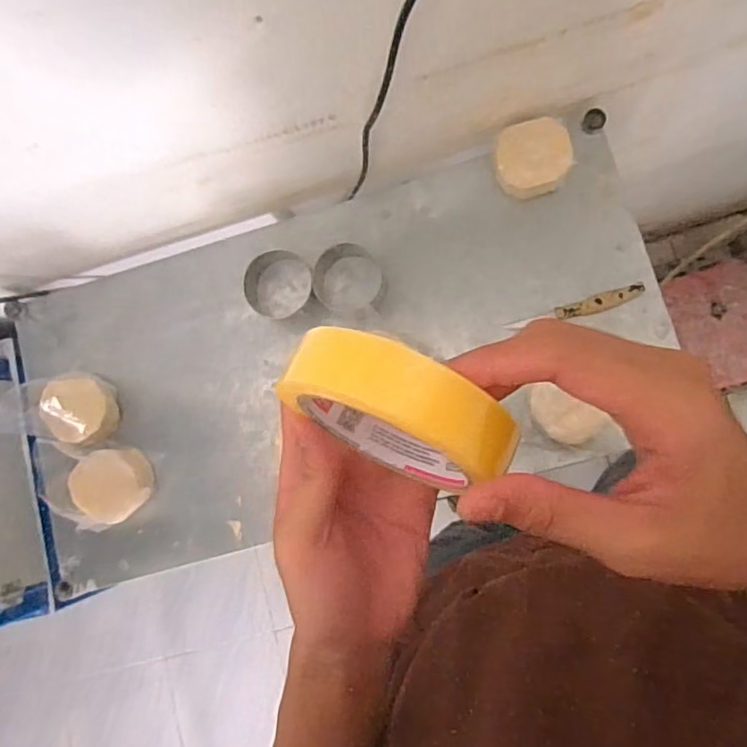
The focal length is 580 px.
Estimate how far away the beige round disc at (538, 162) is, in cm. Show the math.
Edges: (533, 118), (533, 197)
Actual size parallel to the image plane ≈ 9.1 cm
Size in the image = 197 - 118 = 79 px
Depth = focal length × actual size / size in the image = 580 × 9.1 / 79 = 66.8 cm
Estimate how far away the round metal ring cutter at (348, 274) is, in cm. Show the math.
Edges: (311, 279), (385, 279)
Actual size parallel to the image plane ≈ 8.8 cm
Size in the image = 385 - 311 = 74 px
Depth = focal length × actual size / size in the image = 580 × 8.8 / 74 = 69.0 cm
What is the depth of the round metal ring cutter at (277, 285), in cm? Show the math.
Edges: (277, 249), (277, 320)
Actual size parallel to the image plane ≈ 8.7 cm
Size in the image = 320 - 249 = 71 px
Depth = focal length × actual size / size in the image = 580 × 8.7 / 71 = 71.1 cm
